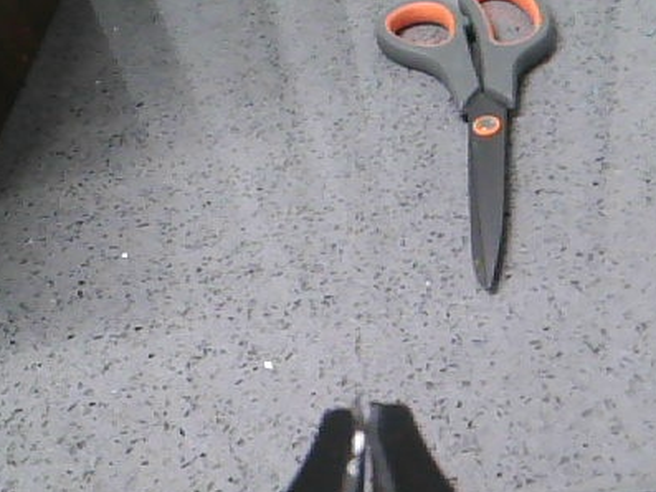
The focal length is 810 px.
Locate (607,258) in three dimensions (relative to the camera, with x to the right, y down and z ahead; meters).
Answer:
(0.094, 0.004, 0.269)

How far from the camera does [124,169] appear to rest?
35.7 centimetres

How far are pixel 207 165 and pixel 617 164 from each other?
0.168m

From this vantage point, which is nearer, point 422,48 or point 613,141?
point 613,141

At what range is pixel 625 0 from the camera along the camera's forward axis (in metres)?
0.384

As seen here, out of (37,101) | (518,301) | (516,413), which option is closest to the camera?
(516,413)

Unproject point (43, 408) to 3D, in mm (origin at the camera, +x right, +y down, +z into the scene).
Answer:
(-91, 53, 267)

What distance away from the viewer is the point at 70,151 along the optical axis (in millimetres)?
374

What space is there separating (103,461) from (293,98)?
0.627 ft

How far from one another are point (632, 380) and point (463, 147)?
0.416 ft

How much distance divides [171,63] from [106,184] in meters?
0.095

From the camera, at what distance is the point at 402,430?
0.105 m

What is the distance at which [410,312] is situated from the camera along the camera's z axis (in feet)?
0.877

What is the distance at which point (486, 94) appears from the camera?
1.103ft

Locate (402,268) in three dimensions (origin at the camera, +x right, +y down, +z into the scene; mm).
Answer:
(26, 8, 283)

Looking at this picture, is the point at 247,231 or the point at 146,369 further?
the point at 247,231

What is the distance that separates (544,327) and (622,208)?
0.062 metres

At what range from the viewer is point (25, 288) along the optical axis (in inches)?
12.27

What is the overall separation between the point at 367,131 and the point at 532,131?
0.069m

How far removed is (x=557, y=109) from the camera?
0.332 m

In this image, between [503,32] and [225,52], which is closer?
[503,32]

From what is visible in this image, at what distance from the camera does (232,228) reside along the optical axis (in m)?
0.315

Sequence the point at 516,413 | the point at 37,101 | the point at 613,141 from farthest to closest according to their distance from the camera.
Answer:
the point at 37,101 → the point at 613,141 → the point at 516,413
